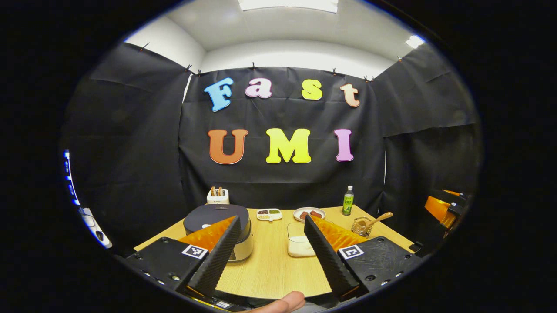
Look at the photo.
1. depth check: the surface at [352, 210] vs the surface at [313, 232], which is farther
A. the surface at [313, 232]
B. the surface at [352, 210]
B.
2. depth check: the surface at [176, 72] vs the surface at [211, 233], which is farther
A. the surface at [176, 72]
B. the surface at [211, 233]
A.
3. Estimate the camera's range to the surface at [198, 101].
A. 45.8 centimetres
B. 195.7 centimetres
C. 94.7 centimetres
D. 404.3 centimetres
C.
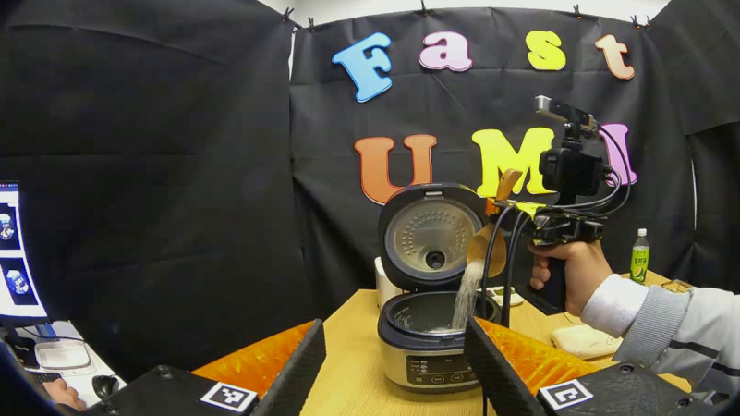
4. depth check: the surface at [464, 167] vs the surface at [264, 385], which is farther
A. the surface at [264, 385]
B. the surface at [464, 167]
B.
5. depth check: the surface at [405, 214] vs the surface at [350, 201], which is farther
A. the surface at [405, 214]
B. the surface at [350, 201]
B.
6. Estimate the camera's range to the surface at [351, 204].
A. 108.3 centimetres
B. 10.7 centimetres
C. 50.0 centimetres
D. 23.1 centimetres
A.
